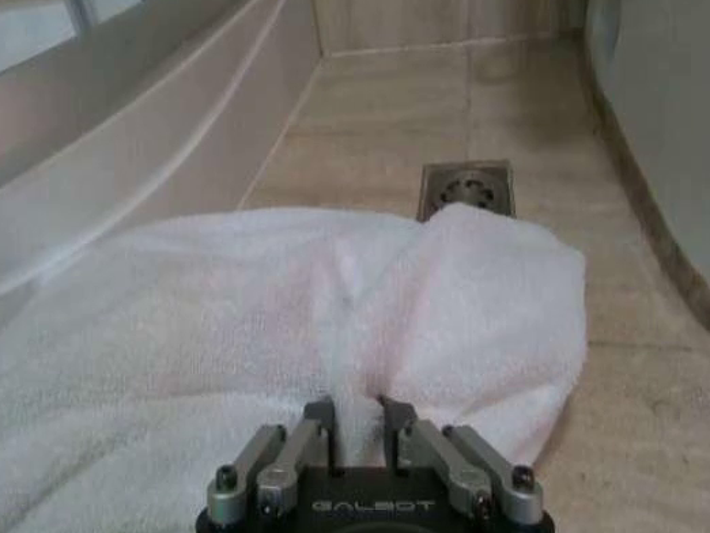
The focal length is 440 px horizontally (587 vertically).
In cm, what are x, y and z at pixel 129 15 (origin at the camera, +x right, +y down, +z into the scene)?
(-21.3, -17.9, 40.9)

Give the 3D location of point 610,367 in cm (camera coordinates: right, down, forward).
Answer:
(19.7, 5.9, 34.7)

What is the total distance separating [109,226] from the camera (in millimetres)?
388

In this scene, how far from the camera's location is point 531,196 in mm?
497

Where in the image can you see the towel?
(305,333)

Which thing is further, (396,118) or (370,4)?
(370,4)

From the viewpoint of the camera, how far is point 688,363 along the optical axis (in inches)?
13.39

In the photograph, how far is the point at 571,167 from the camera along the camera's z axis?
517mm

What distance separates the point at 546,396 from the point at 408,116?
0.460 metres

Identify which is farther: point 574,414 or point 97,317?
point 574,414

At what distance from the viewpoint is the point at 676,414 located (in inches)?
12.48

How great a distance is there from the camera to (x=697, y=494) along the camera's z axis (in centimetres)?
28.2

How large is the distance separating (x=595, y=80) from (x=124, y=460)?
63.8cm

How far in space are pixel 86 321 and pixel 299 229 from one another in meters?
0.150

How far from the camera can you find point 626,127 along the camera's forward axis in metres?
0.490

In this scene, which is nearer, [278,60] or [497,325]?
[497,325]

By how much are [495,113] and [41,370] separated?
1.882 feet

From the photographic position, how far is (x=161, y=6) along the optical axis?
441 mm
